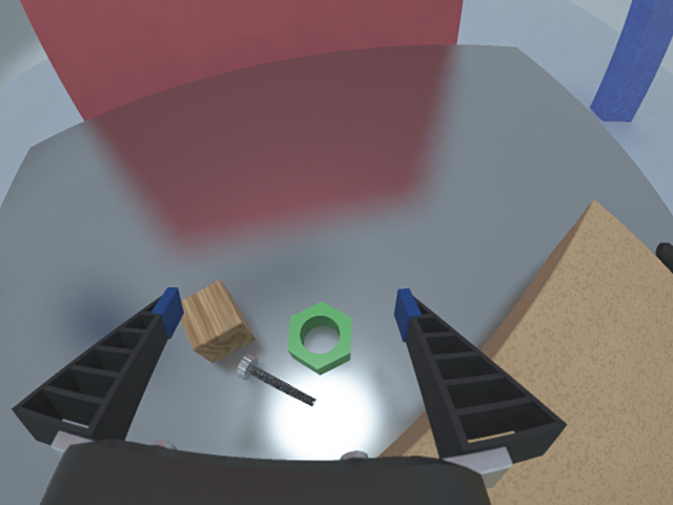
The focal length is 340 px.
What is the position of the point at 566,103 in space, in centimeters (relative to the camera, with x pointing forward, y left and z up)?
(31.3, -27.8, 17.7)

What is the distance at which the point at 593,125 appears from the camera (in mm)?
292

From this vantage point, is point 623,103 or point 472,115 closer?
point 472,115

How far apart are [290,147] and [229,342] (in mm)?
170

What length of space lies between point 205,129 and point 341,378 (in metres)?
0.256

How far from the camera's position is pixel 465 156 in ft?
0.851

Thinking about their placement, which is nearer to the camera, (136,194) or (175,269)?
(175,269)

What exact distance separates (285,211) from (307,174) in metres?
0.039

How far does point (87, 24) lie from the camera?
353mm

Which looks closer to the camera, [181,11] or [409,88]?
[409,88]

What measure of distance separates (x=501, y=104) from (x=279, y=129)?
230mm

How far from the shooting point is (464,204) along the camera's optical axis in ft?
0.761

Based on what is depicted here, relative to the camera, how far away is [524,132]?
27.9 cm

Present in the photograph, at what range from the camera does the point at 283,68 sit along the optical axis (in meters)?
0.349

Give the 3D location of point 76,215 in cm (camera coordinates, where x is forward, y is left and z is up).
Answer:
(24.6, 24.1, 3.5)

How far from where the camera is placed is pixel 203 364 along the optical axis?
177mm

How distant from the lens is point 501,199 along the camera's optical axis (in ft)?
0.768
